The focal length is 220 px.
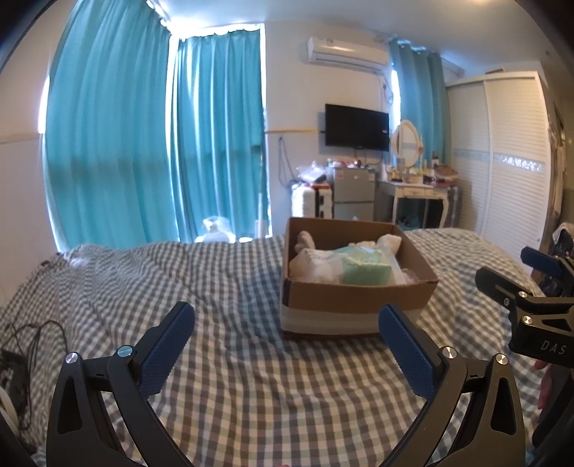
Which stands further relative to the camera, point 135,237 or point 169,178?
point 169,178

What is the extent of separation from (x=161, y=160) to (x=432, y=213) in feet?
9.009

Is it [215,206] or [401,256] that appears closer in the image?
[401,256]

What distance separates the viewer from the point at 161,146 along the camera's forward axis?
60.14 inches

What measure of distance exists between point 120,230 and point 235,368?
3.990 feet

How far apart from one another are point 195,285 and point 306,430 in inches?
12.23

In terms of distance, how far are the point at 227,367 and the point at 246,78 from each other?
226.1 centimetres

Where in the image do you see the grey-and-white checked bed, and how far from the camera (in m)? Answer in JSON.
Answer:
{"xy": [215, 359], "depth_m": 0.233}

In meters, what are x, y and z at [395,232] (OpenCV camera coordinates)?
(0.206, -0.018, 0.379)

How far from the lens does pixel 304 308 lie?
23.4cm

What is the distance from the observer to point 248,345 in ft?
0.865

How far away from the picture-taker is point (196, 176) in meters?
1.920

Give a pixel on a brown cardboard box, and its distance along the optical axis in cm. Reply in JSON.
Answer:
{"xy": [359, 295], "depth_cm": 21.8}

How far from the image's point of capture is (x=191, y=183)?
1933 millimetres

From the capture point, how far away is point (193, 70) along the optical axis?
1.528 meters

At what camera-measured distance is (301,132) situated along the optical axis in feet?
6.179

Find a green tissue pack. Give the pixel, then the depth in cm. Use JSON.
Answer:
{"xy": [366, 269], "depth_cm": 26.8}

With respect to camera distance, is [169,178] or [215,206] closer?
[169,178]

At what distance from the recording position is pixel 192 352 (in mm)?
226

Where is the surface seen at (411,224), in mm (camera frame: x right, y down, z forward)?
(1285, -181, 1991)
